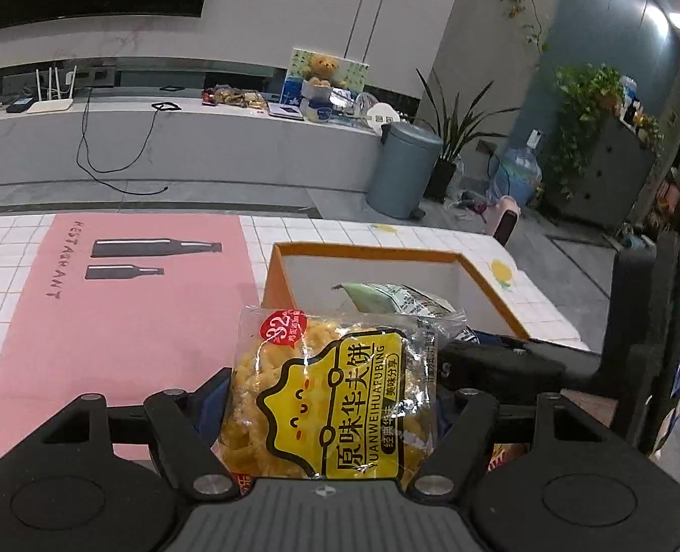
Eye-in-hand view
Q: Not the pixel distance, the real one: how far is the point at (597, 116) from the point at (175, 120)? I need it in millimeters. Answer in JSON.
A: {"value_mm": 2519}
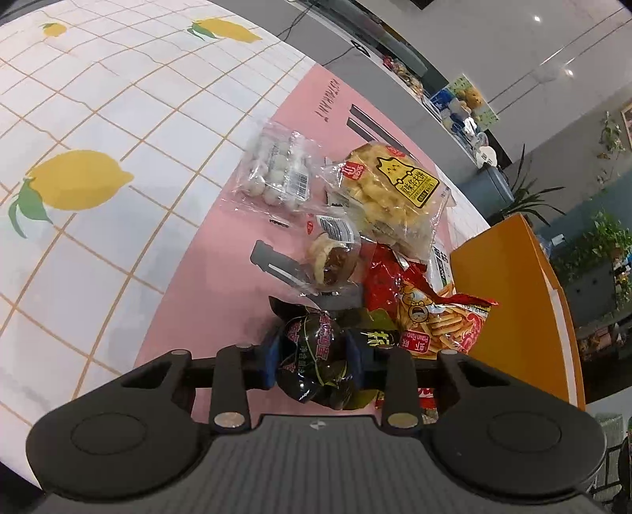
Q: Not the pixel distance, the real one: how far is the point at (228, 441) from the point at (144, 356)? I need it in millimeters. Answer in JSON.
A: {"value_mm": 92}
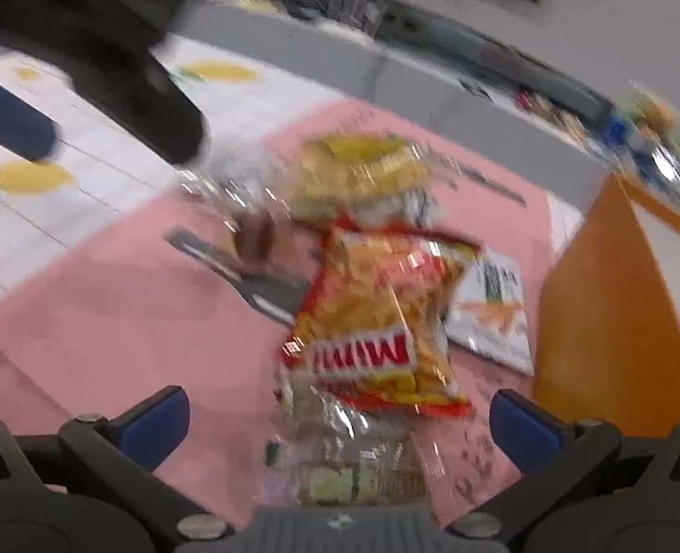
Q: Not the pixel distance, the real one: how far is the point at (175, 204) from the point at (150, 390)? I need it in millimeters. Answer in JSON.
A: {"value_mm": 148}
